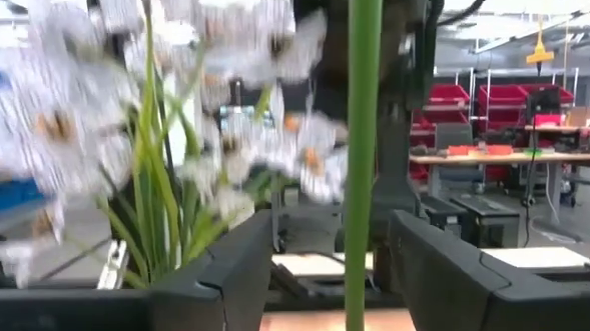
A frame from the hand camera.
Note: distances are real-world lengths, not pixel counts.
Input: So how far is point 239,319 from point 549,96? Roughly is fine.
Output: 4.8 m
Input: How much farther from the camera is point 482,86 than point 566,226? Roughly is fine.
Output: 1.0 m
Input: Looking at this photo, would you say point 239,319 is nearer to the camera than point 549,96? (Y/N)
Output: Y
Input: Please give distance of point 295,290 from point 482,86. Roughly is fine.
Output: 4.4 m
